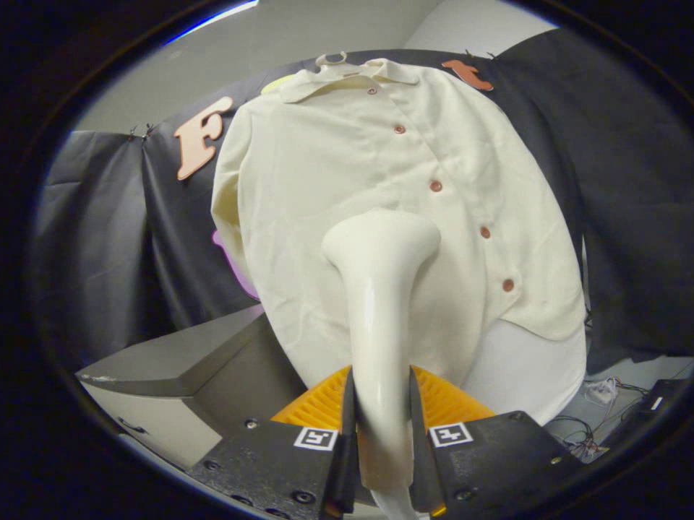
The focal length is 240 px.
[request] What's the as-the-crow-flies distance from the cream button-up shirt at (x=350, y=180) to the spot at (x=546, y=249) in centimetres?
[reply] 27.0 centimeters
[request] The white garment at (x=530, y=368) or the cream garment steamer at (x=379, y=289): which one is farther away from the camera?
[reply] the white garment
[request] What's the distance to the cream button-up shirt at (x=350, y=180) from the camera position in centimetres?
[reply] 25.3 centimeters
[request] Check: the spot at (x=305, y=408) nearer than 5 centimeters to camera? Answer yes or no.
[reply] no
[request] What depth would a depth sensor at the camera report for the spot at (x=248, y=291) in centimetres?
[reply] 68.0 centimeters
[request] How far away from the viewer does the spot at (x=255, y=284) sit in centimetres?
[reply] 25.5 centimeters
